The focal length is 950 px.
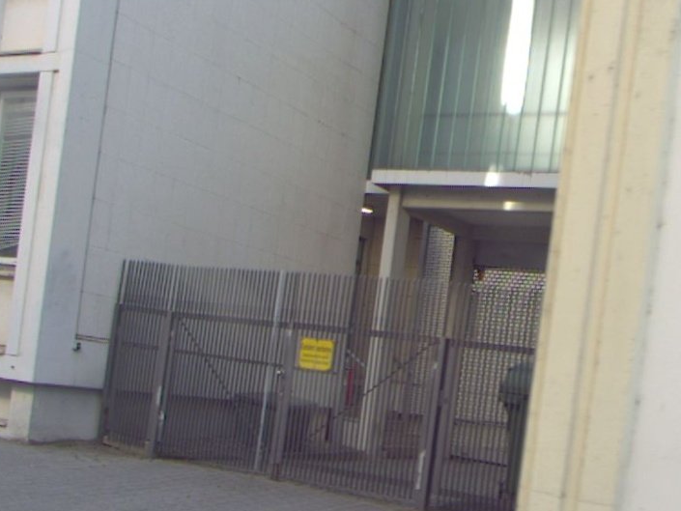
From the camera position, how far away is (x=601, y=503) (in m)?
4.83

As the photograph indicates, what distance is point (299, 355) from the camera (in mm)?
9577

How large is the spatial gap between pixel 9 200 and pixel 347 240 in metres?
5.33

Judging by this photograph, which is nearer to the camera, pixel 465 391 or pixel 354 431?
pixel 465 391

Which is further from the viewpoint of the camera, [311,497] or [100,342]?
[100,342]

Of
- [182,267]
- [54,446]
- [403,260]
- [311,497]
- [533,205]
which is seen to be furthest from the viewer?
[403,260]

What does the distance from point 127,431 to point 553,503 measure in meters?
6.99

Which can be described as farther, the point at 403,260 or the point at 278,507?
the point at 403,260

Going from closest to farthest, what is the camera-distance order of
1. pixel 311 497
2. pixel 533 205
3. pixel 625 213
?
pixel 625 213
pixel 311 497
pixel 533 205

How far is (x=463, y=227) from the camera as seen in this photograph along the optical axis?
16525mm

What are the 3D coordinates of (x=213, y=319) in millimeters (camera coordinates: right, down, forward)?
(-1647, 829, 12758)

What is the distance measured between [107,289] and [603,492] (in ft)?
25.2

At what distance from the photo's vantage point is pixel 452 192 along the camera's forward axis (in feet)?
47.3

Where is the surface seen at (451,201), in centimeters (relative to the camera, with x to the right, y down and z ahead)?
(168, -76, 1438)

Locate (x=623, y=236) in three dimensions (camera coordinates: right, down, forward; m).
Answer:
(1.51, -0.10, 5.03)

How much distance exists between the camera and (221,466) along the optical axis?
1011 cm

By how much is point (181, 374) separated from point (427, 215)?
202 inches

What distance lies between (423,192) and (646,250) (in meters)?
9.75

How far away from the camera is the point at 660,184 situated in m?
5.01

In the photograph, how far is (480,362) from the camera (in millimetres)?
8582

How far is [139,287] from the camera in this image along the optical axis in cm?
1147

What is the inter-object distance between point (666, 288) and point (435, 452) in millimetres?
4146

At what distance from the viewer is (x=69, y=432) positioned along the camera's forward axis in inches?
434
